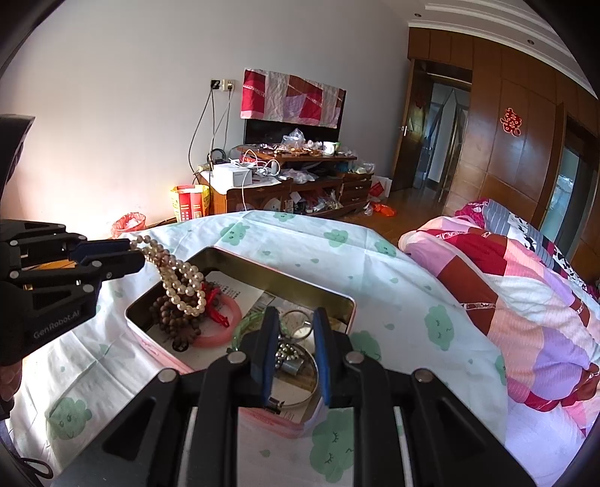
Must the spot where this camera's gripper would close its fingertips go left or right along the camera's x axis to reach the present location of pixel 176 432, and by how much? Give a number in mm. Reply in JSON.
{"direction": "left", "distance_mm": 36}

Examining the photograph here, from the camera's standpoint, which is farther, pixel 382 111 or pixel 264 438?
pixel 382 111

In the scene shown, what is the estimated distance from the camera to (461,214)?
999mm

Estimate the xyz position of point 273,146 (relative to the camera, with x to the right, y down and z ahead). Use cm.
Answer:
(-12.8, -73.8, 143.6)

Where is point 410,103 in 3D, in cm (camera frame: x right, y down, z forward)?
(154.6, -200.9, 224.7)

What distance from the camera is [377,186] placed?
2455 millimetres

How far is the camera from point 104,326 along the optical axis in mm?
187

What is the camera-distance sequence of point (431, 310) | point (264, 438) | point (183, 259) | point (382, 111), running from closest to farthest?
point (264, 438)
point (431, 310)
point (183, 259)
point (382, 111)

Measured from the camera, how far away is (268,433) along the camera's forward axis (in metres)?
0.147

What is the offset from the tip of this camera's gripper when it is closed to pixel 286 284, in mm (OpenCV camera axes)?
(-8, -3, 134)

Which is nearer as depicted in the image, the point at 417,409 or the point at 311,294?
the point at 417,409

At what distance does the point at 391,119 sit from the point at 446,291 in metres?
2.823

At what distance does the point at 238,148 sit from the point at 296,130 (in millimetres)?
428

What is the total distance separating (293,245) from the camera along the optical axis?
38.0cm

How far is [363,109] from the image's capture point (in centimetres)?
194.6

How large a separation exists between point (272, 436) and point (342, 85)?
2324mm

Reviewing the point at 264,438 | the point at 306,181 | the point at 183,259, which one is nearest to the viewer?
the point at 264,438

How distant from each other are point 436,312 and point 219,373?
298 millimetres

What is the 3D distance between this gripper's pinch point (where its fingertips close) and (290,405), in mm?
102

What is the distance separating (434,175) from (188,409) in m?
5.181

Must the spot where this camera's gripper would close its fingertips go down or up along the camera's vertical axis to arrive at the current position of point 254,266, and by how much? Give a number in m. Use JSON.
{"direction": "up", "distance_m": 0.023}

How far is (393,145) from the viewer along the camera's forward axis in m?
2.577

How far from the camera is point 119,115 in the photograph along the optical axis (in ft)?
2.828

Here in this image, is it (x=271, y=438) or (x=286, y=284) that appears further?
(x=286, y=284)

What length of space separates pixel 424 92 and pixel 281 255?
3.667 meters

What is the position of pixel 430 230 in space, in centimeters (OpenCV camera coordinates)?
(55.3, -9.9, 80.1)

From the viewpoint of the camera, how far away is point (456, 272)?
43.2 centimetres
